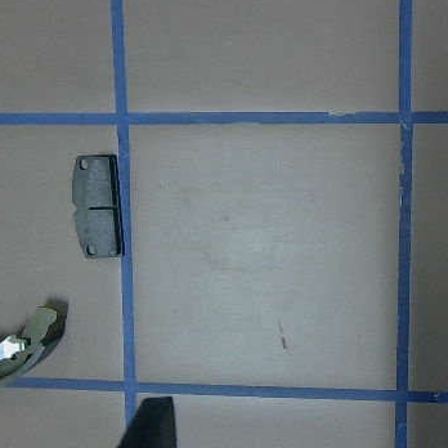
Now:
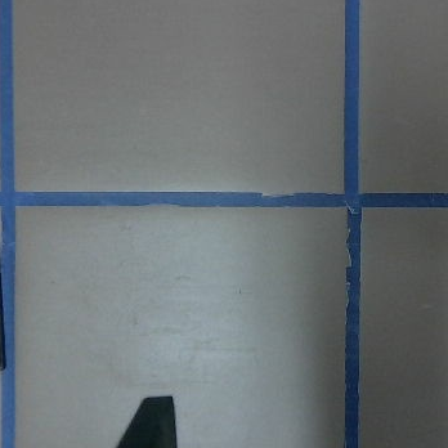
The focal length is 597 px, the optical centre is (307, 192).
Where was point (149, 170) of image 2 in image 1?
[236, 94]
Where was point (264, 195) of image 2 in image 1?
[331, 113]
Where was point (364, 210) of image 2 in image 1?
[416, 126]
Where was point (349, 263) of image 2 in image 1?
[402, 171]
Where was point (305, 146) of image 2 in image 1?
[366, 71]
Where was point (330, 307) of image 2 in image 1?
[385, 207]
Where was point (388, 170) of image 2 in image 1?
[436, 92]
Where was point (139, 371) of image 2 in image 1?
[230, 258]
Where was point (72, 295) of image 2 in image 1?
[175, 197]
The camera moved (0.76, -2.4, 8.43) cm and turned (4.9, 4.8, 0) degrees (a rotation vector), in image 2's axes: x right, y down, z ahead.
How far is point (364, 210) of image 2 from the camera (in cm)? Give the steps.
Match in image 1: (416, 126)
Lens distortion: small
With the camera's turn undone = (416, 126) rotated by (-4.9, -4.8, 0) degrees = (364, 178)
Shift in y = 178 - 210 = -32 px
Pixels from centre = 178 - 192 = -14 px
Depth = (focal length · move down - pixels from centre · move ahead) / shift = (597 · (-2.4) - (-14) · 8.43) / (-32) = (-1432.8 - (-118.02)) / (-32) = -1314.78 / (-32) = 41.1 cm
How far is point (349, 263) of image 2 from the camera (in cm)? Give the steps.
Match in image 1: (402, 171)
Lens distortion: small
With the camera's turn undone = (402, 171) rotated by (-4.9, -4.8, 0) degrees = (351, 222)
Shift in y = 222 - 263 = -41 px
Pixels from centre = 222 - 192 = 30 px
Depth = (focal length · move down - pixels from centre · move ahead) / shift = (597 · (-2.4) - 30 · 8.43) / (-41) = (-1432.8 - 252.9) / (-41) = -1685.7 / (-41) = 41.1 cm
